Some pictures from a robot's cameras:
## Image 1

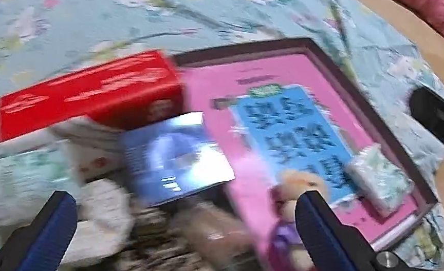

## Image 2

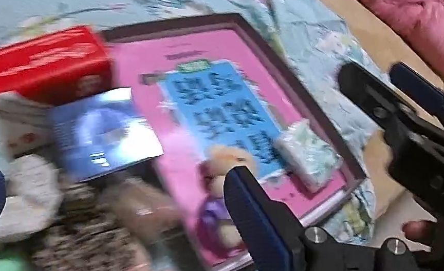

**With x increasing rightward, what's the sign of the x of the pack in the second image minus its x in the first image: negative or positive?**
negative

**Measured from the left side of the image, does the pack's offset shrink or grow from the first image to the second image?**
shrink

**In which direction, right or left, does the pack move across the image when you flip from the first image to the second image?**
left

